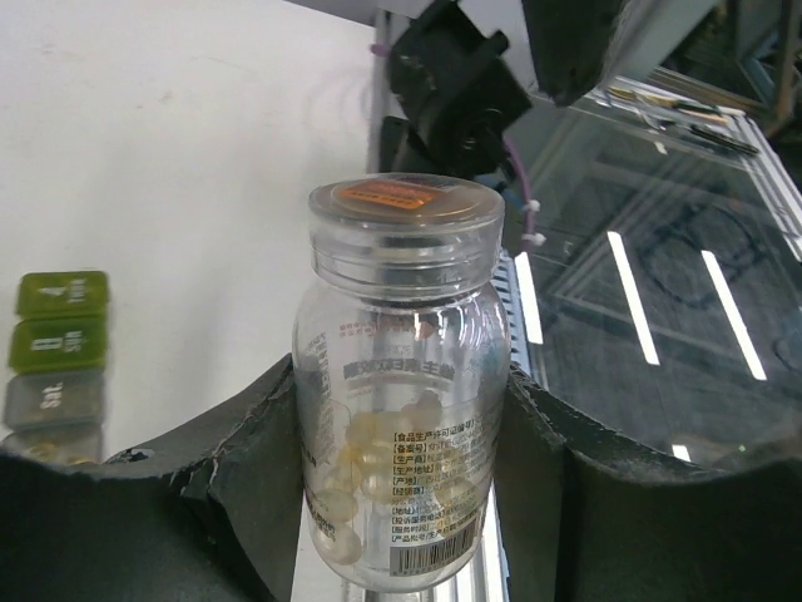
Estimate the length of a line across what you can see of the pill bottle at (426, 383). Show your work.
True span: about 4.6 cm
Endpoints: (296, 383), (504, 383)
Span in pixels = 504 - 296 = 208 px
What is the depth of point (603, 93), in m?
0.624
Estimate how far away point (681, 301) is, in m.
0.447
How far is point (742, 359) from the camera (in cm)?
42.7
